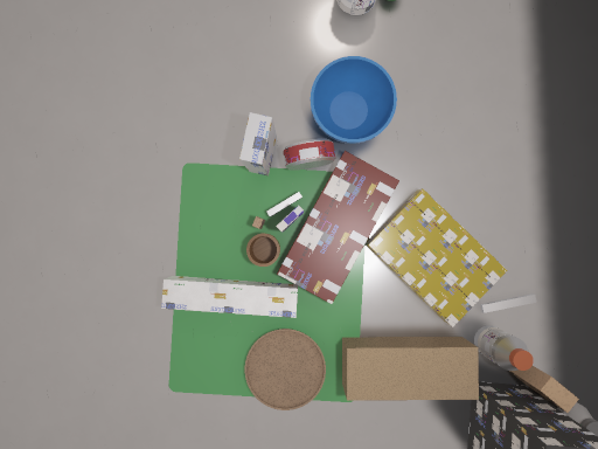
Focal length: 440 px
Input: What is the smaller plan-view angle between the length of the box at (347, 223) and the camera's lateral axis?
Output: 61°.
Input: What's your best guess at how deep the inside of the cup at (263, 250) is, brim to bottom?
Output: 2 in.
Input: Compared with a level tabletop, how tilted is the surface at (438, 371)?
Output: 0°.
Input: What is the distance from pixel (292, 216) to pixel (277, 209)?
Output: 3 in.
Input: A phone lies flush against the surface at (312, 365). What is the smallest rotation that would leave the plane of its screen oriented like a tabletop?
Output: 2°.
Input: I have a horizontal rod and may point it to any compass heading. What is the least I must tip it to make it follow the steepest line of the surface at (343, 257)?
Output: 0°.
